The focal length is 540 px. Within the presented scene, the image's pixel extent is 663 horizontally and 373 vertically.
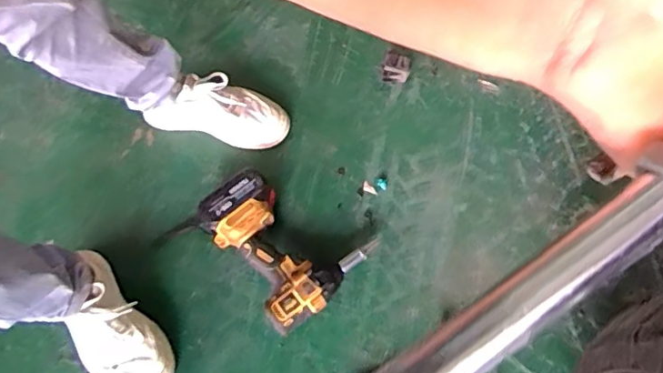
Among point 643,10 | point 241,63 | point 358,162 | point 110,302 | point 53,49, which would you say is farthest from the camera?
point 241,63

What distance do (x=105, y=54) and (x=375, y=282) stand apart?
52.3 cm

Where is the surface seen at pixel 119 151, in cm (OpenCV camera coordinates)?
(-39.3, -6.6, 104.0)

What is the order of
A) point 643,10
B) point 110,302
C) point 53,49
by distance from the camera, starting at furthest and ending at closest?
1. point 110,302
2. point 53,49
3. point 643,10

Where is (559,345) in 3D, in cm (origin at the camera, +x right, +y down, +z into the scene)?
(34.2, 23.8, 80.0)

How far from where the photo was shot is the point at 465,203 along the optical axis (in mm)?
909

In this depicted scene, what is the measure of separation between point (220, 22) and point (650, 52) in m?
1.098

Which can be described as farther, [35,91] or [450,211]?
[35,91]

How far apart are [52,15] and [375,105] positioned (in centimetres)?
54.7

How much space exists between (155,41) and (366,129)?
385 millimetres

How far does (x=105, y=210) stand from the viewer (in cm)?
98.4

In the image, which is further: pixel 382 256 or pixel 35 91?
pixel 35 91

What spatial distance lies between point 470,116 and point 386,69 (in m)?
0.179

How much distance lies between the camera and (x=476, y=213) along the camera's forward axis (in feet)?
2.935

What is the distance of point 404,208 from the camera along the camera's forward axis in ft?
3.026

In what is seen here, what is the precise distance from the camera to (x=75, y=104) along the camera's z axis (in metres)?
1.100

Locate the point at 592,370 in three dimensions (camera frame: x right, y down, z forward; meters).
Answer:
(0.241, 0.170, 0.492)

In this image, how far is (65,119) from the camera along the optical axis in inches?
42.83

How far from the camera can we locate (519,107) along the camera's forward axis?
0.978m

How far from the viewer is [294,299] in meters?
0.826

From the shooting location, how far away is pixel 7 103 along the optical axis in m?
1.111

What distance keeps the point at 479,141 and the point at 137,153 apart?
631mm

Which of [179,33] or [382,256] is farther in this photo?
[179,33]
